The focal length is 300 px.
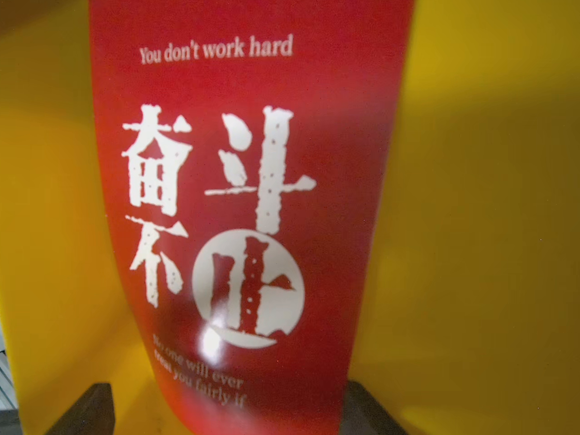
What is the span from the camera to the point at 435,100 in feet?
0.246

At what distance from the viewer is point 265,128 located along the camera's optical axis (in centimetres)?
7.7

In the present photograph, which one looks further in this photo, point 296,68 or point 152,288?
point 152,288

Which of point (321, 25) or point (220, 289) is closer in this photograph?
point (321, 25)

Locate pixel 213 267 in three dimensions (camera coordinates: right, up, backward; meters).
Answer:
(-0.024, -0.015, -0.092)

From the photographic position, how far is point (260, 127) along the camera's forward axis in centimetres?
7.7

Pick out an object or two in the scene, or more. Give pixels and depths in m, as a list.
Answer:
- bowed postcard (245, 186): 0.082 m

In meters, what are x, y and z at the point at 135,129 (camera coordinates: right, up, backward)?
(-0.049, 0.026, -0.088)

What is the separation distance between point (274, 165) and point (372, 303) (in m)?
0.044

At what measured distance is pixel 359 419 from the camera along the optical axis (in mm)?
84

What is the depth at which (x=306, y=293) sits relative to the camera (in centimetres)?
8.8

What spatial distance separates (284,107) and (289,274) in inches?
1.63

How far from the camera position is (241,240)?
8.7 centimetres

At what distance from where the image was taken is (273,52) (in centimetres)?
7.1

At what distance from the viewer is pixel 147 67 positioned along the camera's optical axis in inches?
3.16

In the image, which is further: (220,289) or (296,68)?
(220,289)

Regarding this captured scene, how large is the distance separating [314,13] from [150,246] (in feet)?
0.259

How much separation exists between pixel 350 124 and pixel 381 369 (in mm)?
65
